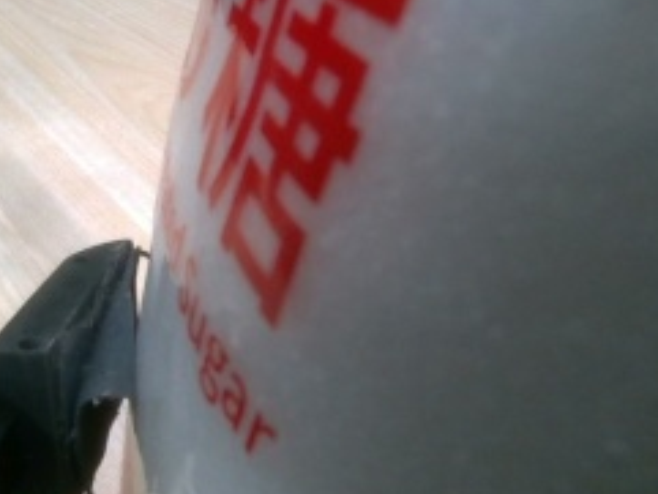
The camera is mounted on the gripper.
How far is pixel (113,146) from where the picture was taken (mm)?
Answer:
244 millimeters
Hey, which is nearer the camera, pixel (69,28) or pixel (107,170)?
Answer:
pixel (107,170)
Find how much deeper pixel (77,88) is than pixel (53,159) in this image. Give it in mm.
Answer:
53 millimeters
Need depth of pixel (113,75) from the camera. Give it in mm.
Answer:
300 millimeters
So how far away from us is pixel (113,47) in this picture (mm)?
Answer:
328 millimeters
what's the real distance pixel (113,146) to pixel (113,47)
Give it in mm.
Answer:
114 millimeters
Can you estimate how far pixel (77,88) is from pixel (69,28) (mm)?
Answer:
85 millimeters
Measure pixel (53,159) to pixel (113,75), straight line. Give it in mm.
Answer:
91 millimeters
